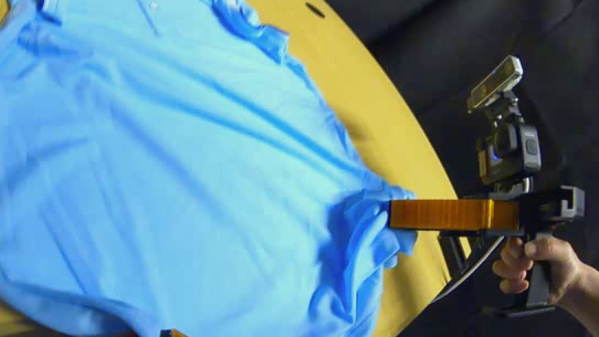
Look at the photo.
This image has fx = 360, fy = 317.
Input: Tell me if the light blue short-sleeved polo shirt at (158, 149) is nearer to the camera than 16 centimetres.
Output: No.
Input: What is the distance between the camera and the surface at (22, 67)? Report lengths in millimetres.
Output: 175 millimetres.
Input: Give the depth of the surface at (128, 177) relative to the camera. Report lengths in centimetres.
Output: 19.4 centimetres.
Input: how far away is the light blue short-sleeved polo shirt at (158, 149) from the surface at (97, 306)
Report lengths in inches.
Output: 5.1 inches.
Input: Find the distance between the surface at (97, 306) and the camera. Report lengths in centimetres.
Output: 12.3 centimetres.
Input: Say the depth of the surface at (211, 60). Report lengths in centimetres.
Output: 32.5 centimetres.
